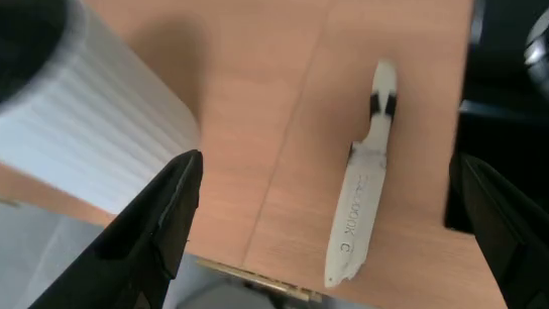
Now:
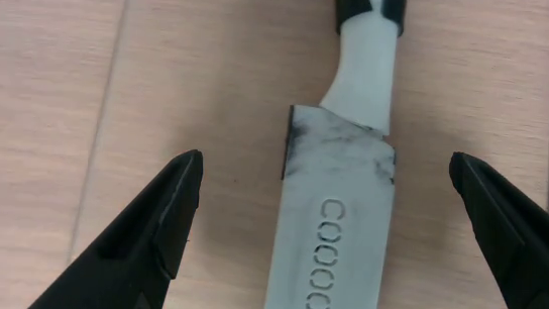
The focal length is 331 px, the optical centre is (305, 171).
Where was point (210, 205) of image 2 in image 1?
[318, 181]
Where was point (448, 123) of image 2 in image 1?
[413, 156]
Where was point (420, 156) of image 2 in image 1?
[401, 167]
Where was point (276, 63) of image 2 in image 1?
[347, 132]
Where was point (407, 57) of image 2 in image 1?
[398, 131]
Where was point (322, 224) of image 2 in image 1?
[360, 183]
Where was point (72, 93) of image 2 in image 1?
[270, 139]
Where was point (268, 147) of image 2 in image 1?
[342, 162]
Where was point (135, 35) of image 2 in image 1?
[295, 120]
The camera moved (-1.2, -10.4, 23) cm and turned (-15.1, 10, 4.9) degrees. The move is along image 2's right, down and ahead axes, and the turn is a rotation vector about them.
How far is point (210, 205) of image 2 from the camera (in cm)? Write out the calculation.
Same point in image 1: (318, 181)
Lens distortion: small
Without the rotation = (318, 181) rotated by (15.1, -10, -4.9) degrees = (256, 93)
Shift in y = 93 - 205 = -112 px
Pixels from centre = 93 - 171 = -78 px
Depth = (focal length * move down - pixels from centre * move ahead) / shift = (331 * (-10.4) - (-78) * 23) / (-112) = (-3442.4 - (-1794)) / (-112) = -1648.4 / (-112) = 14.7 cm
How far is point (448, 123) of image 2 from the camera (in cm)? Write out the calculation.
Same point in image 1: (413, 156)
Lens distortion: small
Without the rotation = (413, 156) rotated by (15.1, -10, -4.9) degrees = (350, 61)
Shift in x = 350 - 448 = -98 px
Pixels from centre = 350 - 305 = 45 px
Depth = (focal length * move right - pixels from centre * move ahead) / shift = (331 * (-1.2) - 45 * 23) / (-98) = (-397.2 - 1035) / (-98) = -1432.2 / (-98) = 14.6 cm
